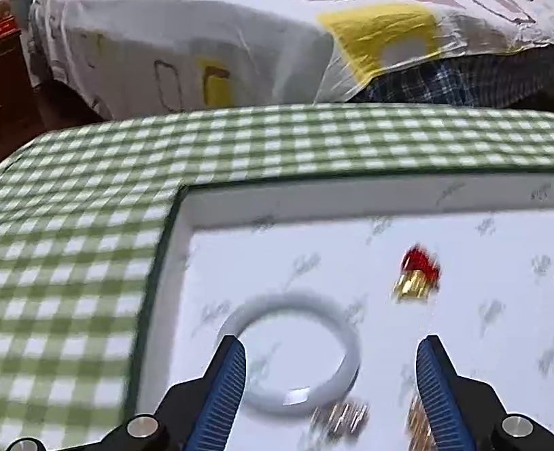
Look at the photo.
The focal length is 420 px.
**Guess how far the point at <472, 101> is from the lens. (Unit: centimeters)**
70.7 cm

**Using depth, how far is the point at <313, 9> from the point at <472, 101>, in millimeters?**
388 mm

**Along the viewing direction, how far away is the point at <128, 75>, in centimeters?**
92.0 cm

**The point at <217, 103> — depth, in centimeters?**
66.0 cm

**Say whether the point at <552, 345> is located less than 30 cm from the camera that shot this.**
yep

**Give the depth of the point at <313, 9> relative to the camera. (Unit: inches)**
19.5 in

